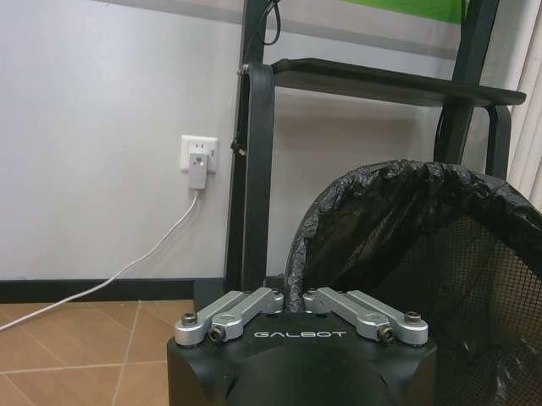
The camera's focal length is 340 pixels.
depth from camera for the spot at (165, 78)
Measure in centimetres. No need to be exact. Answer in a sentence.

The range from the camera to the spot at (165, 78) is 75 centimetres.

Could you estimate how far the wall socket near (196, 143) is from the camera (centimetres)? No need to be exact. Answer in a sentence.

The z-distance from the camera to the wall socket near (196, 143) is 80 centimetres.

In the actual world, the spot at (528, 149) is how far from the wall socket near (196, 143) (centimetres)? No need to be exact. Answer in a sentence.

Between the spot at (528, 149) and the wall socket near (196, 143), the distance is 83 centimetres.

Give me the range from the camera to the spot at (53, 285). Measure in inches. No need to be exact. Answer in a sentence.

The camera sees the spot at (53, 285) at a depth of 32 inches.

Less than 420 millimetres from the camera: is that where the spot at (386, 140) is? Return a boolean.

False

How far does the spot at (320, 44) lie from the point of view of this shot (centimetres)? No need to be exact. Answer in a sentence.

From where the picture was taken, the spot at (320, 44) is about 81 centimetres away.

